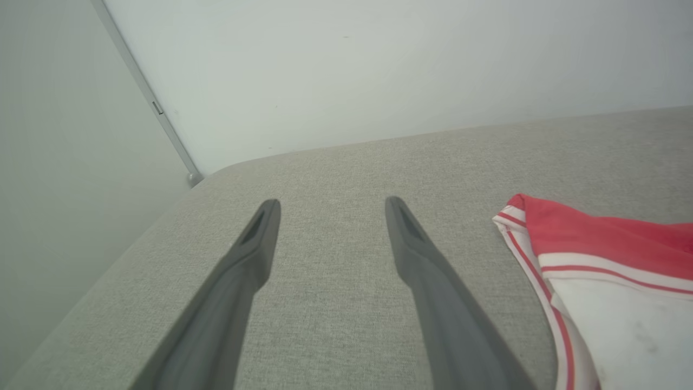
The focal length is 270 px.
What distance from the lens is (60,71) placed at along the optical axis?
1.664 ft

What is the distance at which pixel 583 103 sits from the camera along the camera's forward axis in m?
0.56

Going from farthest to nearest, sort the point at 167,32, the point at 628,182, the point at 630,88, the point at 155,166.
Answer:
the point at 155,166, the point at 167,32, the point at 630,88, the point at 628,182

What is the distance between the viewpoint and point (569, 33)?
0.50 metres

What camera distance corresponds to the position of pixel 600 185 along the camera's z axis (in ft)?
0.82

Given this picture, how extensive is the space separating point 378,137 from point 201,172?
59.7 cm

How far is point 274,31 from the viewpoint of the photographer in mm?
590

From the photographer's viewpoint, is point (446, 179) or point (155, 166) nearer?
point (446, 179)

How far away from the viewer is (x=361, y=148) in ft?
1.52

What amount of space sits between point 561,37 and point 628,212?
1.529 ft

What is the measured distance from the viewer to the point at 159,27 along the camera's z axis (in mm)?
619

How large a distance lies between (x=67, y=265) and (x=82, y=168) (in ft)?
0.66

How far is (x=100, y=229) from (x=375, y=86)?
69.9 centimetres

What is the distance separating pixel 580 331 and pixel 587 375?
2.4cm

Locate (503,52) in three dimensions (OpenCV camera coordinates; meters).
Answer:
(0.324, -0.276, 0.537)

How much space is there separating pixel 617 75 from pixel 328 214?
2.215 ft

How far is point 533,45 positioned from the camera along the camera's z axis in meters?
0.52

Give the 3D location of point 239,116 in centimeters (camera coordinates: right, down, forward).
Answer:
(-29.3, -19.1, 72.3)

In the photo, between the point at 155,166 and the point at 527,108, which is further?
the point at 155,166

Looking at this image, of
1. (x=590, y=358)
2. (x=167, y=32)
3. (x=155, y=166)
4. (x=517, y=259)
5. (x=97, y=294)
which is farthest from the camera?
(x=155, y=166)

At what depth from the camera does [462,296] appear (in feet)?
0.21

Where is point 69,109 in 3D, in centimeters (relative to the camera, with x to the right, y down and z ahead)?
(-57.7, -15.9, 52.1)

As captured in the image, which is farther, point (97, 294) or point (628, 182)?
point (97, 294)
